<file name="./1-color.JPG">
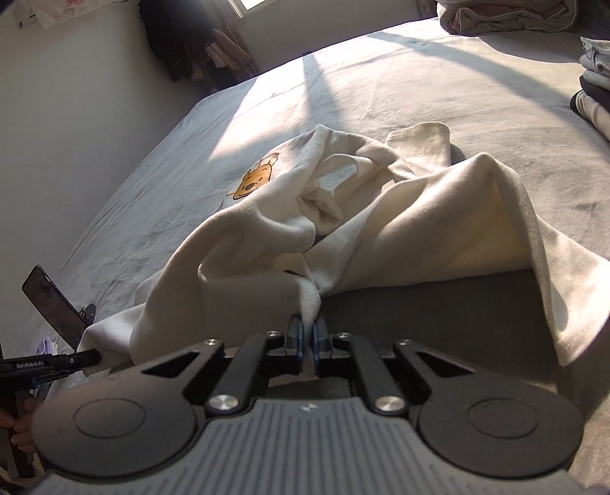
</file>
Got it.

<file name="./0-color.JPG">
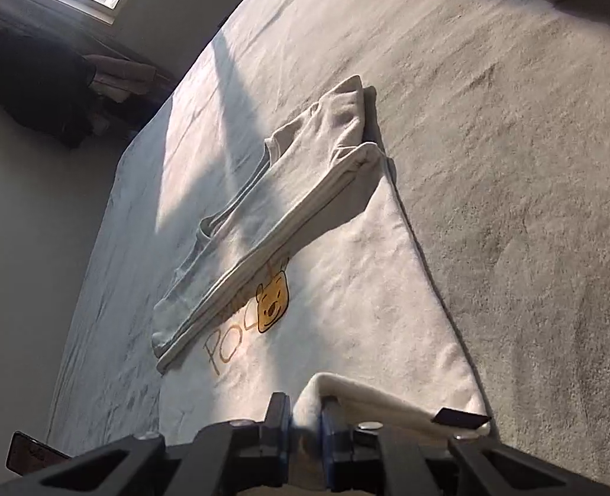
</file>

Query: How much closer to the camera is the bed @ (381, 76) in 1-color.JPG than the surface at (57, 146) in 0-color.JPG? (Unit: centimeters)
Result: 195.0 cm.
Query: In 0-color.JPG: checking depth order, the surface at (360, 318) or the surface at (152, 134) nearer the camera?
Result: The surface at (360, 318).
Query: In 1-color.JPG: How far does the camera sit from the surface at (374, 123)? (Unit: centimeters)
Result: Around 37.9 cm.
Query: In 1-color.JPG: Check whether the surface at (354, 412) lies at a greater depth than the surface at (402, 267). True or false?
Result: False.
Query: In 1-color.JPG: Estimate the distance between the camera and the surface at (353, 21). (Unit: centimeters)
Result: Around 171.7 cm.
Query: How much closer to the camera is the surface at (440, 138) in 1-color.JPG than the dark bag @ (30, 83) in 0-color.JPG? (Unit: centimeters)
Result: 191.3 cm.
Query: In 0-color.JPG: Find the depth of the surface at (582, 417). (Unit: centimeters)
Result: Around 13.9 cm.
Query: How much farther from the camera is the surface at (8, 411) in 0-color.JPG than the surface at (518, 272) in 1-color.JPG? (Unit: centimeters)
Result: 135.6 cm.
